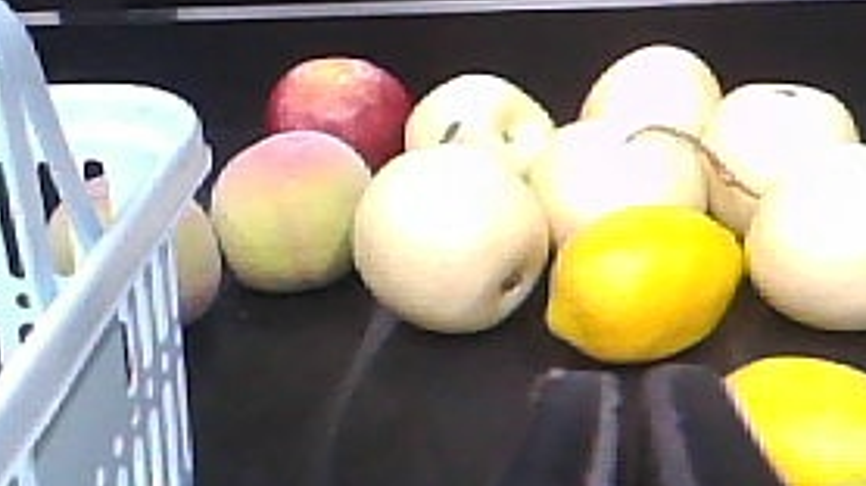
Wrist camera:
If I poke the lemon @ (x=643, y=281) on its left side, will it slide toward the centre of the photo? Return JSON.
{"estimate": "no"}

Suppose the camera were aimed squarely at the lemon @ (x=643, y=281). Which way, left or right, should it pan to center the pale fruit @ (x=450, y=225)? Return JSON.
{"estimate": "left"}

